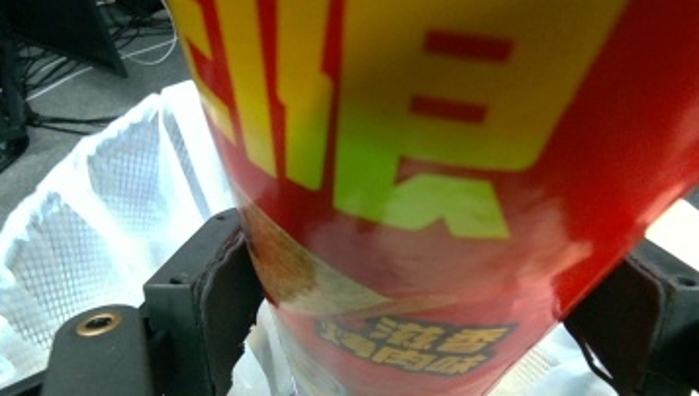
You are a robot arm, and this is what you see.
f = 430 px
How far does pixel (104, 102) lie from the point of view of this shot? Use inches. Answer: 62.1 inches
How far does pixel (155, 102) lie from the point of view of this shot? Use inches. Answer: 7.8 inches
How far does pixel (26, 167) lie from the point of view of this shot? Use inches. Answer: 53.5 inches
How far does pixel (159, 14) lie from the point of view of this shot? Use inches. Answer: 73.0 inches
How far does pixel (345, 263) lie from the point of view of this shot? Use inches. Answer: 2.1 inches
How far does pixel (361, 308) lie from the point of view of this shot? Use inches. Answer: 2.4 inches
